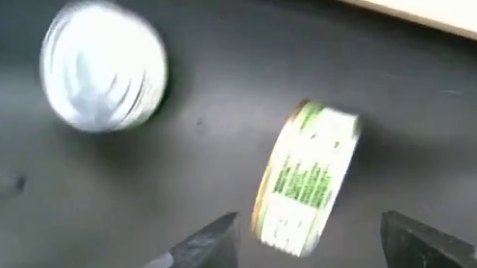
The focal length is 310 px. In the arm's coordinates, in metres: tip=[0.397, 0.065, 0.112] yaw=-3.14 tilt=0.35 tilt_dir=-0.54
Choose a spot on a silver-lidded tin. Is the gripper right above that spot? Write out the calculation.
Silver-lidded tin: at (103, 56)
Going straight down, the gripper lands at: (350, 169)
Error right in the picture ≈ -0.167 m
Error up in the picture ≈ 0.077 m
Picture right, in the arm's axes = (cos(yaw), sin(yaw)) = (cos(-3.14), sin(-3.14)) = (-1.000, -0.002)
Picture up, in the arm's axes = (-sin(yaw), cos(yaw)) = (0.002, -1.000)
Move = error right * picture right + error up * picture up = -0.167 * (-1.000, -0.002) + 0.077 * (0.002, -1.000) = (0.167, -0.077) m
Goal = tip + move = (0.397, 0.065) + (0.167, -0.077) = (0.564, -0.012) m
Length of the move = sqrt(0.167^2 + (-0.077)^2) = 0.184 m
Lined up (within 0.02 m)? 0.184 >= 0.02, so no
